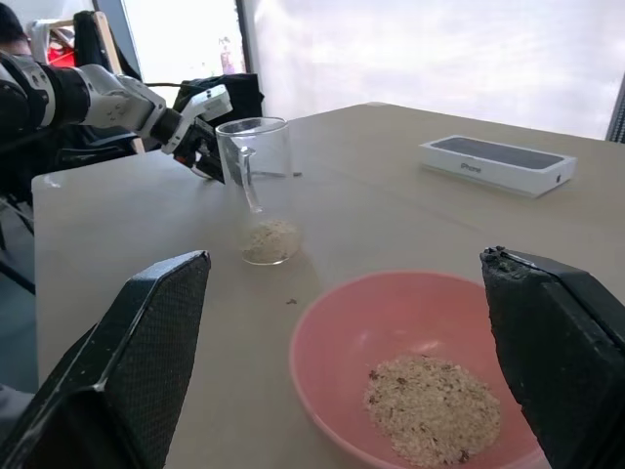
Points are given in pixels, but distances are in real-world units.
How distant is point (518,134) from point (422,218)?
14.8 in
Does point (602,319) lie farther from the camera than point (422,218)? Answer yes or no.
No
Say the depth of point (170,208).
20.5 in
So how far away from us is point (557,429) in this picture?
2.7 in
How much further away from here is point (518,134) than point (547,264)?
23.6 in
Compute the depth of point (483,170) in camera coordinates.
19.3 in
